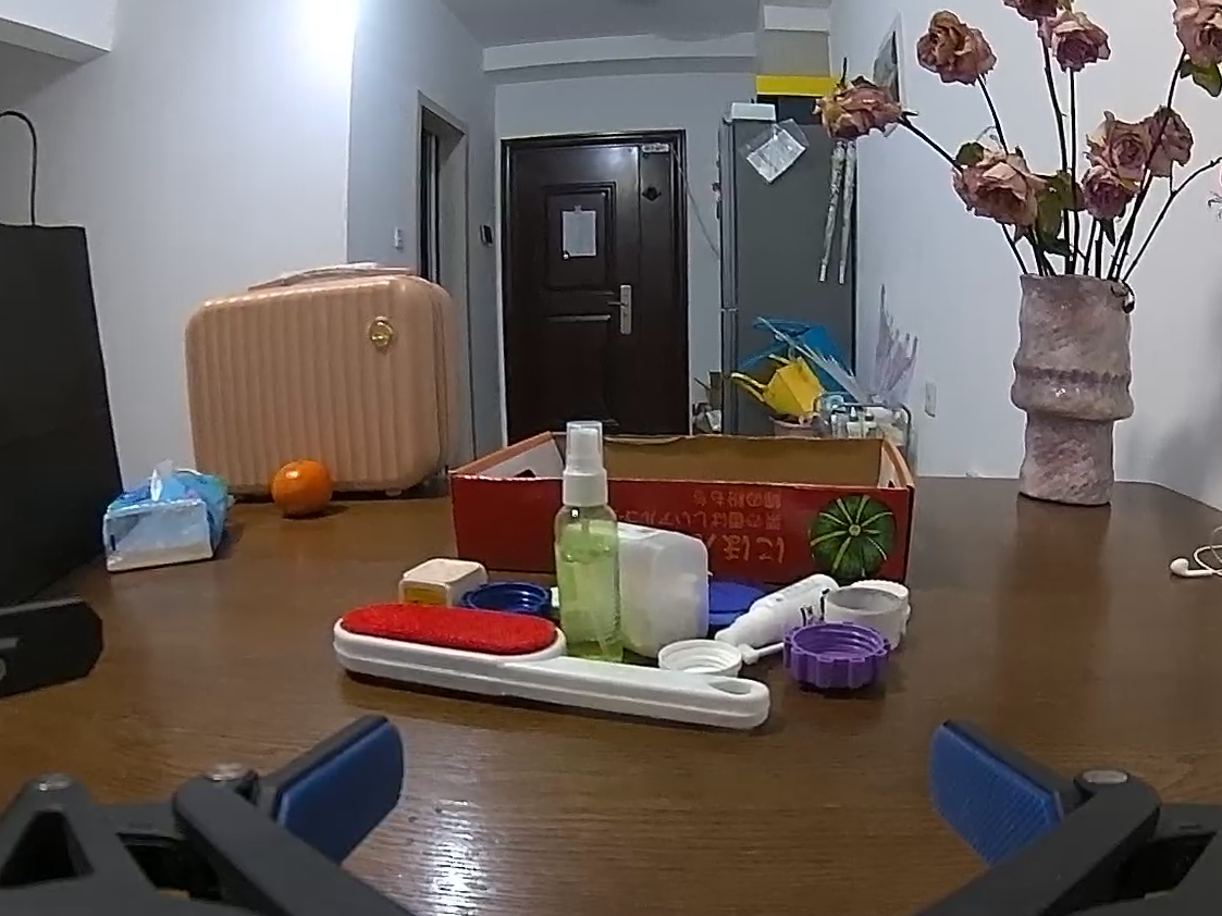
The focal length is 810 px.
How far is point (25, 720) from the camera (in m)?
0.333
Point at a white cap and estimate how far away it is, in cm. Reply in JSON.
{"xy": [699, 654], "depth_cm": 40.9}
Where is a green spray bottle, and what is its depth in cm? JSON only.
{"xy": [587, 560], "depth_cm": 41.0}
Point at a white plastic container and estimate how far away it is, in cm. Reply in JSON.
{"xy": [667, 581], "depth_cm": 43.0}
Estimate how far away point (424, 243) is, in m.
3.909
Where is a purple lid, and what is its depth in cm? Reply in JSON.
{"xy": [835, 654], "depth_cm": 39.5}
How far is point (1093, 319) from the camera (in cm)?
72.7
